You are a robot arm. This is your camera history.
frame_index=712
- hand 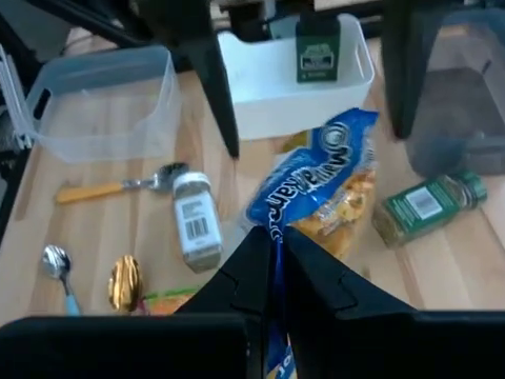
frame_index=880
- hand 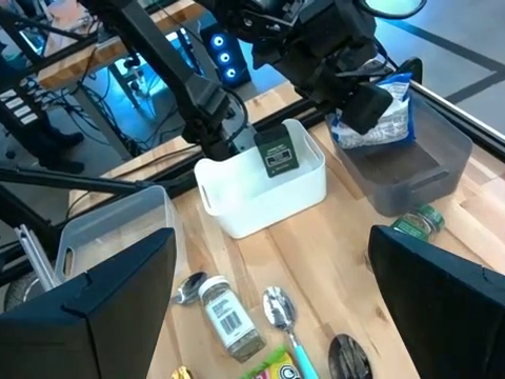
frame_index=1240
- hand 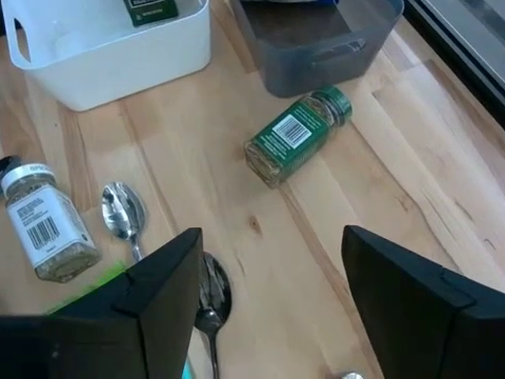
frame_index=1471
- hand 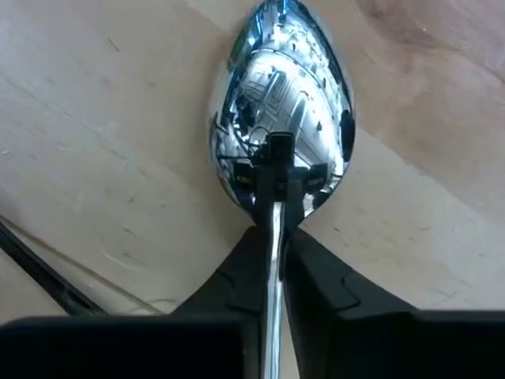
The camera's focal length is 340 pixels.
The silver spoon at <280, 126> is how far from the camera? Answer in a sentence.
The silver spoon at <280, 126> has a depth from the camera of 88 mm.
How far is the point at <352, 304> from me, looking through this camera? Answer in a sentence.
In camera coordinates, the point at <352, 304> has a depth of 61 mm.
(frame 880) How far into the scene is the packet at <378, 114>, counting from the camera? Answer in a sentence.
The z-distance from the camera to the packet at <378, 114> is 438 mm.
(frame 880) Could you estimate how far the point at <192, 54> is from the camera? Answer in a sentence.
The distance between the lens and the point at <192, 54> is 1805 mm.
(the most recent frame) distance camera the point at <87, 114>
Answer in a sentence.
The point at <87, 114> sits 99 mm from the camera.
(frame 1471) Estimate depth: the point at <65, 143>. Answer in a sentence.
In camera coordinates, the point at <65, 143> has a depth of 100 mm.
